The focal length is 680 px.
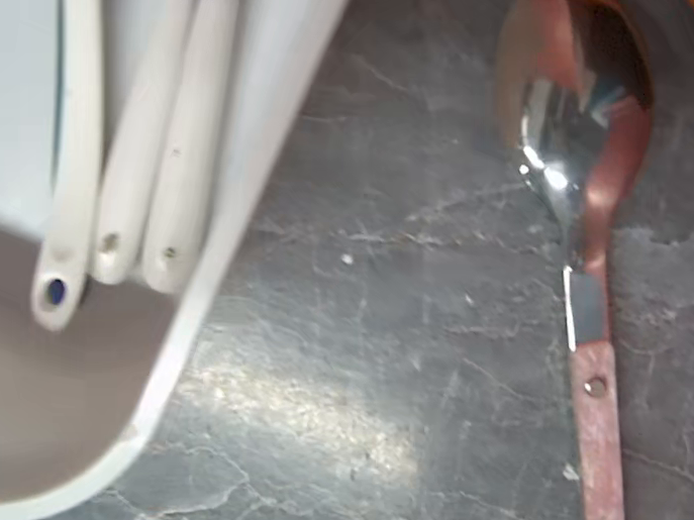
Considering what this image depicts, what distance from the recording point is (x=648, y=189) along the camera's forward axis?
0.197 m

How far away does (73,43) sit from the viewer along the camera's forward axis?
185 millimetres

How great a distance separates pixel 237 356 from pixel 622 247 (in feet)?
0.399

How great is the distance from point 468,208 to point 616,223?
0.044 meters

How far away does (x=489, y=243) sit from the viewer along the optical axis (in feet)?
0.667

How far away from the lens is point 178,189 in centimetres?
18.9

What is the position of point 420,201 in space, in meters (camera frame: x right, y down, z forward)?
(0.022, -0.017, 0.201)

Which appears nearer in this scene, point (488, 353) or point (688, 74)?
point (688, 74)

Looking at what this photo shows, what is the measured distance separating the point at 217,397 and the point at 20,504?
0.234ft

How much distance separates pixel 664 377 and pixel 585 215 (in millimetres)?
59

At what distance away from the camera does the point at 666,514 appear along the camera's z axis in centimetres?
22.1

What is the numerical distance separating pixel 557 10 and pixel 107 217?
0.136 metres

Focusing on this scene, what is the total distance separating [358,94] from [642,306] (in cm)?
10.5

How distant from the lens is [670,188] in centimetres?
19.6

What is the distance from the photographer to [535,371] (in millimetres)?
212

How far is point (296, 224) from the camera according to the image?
205mm

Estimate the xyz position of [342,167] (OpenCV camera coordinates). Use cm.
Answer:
(-0.1, -2.6, 20.0)

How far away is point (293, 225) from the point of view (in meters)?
0.205

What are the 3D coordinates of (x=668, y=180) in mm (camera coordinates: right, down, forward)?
(94, -22, 196)
